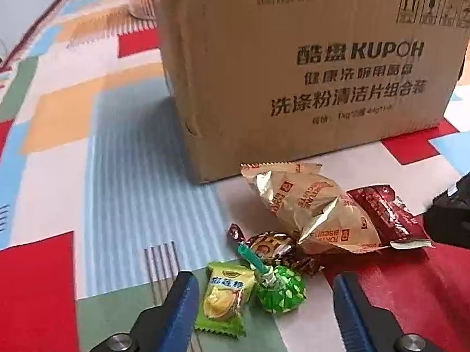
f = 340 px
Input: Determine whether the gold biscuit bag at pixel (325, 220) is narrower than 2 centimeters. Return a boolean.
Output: false
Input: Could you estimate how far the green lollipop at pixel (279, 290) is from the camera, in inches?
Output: Depth: 6.3 inches.
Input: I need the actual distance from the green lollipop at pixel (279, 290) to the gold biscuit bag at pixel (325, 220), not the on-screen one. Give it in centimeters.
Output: Close to 4.2 centimeters.
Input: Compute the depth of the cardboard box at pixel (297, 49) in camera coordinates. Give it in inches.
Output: That's 7.1 inches.
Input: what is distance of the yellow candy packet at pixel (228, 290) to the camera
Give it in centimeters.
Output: Depth: 16.7 centimeters.
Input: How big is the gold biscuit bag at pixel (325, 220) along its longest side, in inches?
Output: Probably 2.9 inches.
